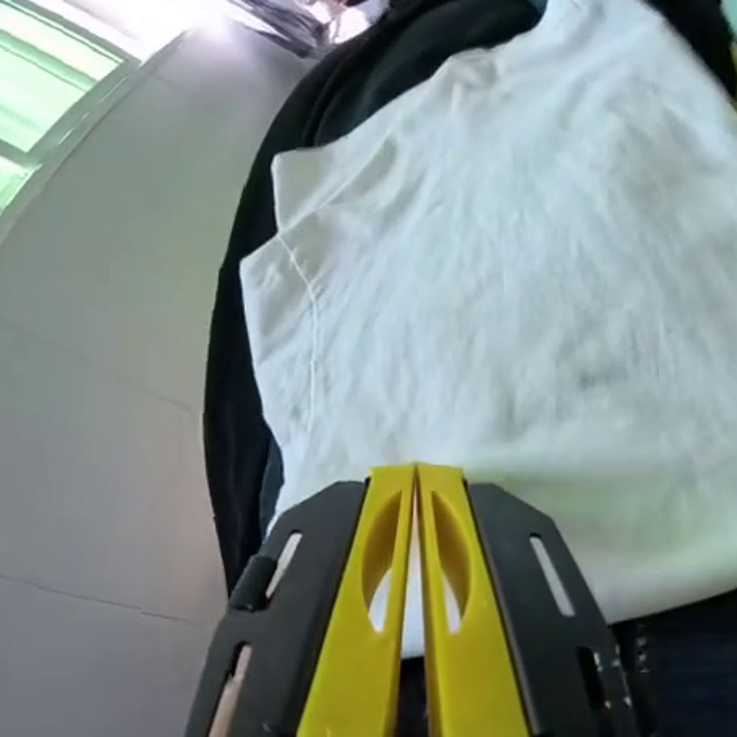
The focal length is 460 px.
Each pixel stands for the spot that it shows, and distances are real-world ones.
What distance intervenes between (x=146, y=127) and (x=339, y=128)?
1.608 m

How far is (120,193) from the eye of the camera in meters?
1.563

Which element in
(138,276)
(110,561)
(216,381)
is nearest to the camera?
(216,381)

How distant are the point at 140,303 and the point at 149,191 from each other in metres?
0.470

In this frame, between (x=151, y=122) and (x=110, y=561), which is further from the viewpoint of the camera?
(x=151, y=122)

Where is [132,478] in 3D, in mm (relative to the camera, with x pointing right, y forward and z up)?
(-792, 1385, -328)

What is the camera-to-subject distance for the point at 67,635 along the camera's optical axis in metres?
1.032

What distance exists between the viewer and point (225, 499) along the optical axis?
58.7 cm

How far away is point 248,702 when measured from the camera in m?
0.056

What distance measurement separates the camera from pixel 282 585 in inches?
3.11

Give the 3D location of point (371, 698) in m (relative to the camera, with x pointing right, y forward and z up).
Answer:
(0.000, 0.057, -0.049)

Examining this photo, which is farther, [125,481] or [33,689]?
[125,481]

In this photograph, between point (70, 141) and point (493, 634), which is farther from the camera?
point (70, 141)

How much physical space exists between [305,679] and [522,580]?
4.5cm

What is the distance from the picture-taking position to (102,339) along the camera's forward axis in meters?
1.425

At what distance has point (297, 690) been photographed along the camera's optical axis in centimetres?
5.8

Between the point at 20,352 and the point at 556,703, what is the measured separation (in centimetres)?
157.5

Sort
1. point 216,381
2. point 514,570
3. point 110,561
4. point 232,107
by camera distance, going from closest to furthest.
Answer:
point 514,570 < point 216,381 < point 110,561 < point 232,107

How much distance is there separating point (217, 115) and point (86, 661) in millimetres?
2234

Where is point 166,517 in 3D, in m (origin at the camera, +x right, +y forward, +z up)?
(-0.712, 1.446, -0.482)

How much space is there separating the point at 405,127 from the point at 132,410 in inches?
54.14

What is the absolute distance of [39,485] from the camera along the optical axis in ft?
3.711

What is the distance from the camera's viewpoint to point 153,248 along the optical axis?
64.92 inches
